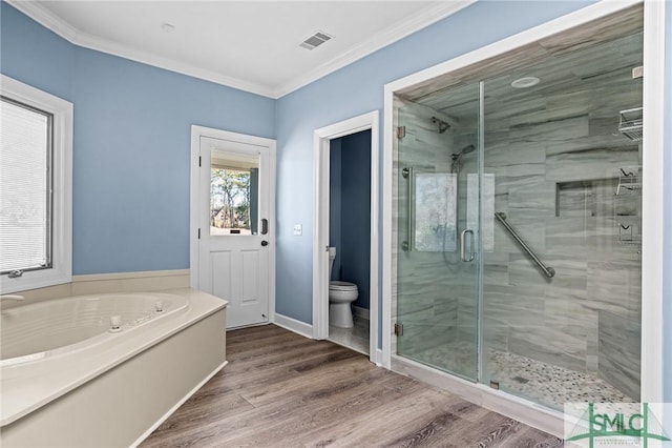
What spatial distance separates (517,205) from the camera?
314 cm

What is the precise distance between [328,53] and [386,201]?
57.2 inches

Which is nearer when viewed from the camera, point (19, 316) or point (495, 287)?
point (19, 316)

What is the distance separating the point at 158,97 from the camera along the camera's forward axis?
363 centimetres

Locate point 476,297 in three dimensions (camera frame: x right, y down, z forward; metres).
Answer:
(0.98, 0.51, 2.75)

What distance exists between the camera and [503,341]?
124 inches

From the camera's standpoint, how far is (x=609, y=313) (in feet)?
9.30

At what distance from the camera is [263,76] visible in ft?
13.2

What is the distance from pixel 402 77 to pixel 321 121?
1041mm

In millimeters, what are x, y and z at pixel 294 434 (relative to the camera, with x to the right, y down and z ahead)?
(-219, 1112, 2088)

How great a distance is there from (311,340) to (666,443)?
2.64m

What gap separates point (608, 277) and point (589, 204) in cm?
55

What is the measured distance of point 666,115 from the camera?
5.78 ft

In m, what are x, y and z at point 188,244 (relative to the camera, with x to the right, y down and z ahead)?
(-1.43, 0.20, 3.82)

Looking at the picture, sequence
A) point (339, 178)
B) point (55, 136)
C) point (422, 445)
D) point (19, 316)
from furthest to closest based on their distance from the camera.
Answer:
point (339, 178), point (55, 136), point (19, 316), point (422, 445)

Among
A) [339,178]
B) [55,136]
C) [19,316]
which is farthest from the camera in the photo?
[339,178]

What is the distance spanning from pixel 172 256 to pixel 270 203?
116 cm

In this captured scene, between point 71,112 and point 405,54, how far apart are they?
2.66 m

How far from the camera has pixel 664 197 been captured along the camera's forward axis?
1.77 meters

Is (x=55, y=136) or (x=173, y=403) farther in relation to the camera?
(x=55, y=136)

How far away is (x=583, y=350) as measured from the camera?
3.02m

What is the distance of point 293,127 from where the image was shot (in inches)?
165
